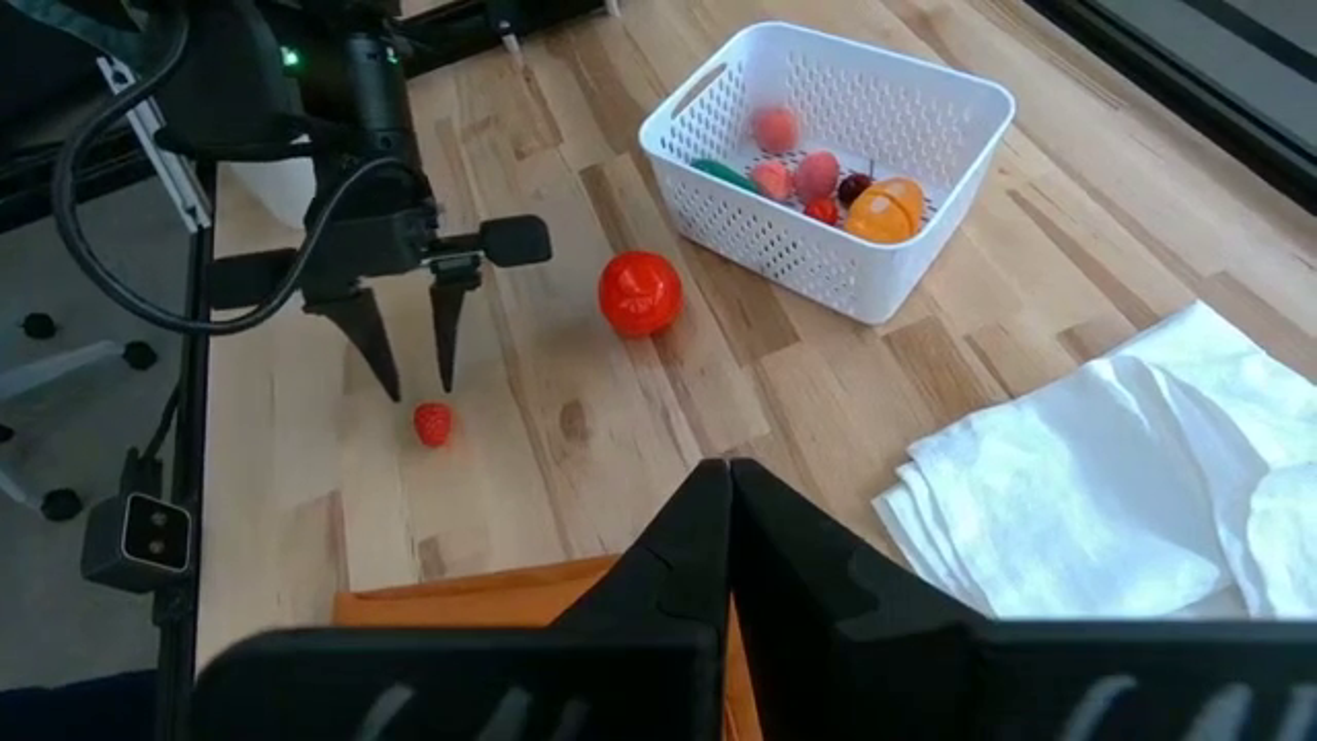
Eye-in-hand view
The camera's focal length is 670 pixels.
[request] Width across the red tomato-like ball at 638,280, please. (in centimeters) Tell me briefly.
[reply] My estimate is 5.1cm.
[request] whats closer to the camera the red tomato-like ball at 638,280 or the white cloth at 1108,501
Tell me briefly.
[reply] The nearer one is the white cloth.
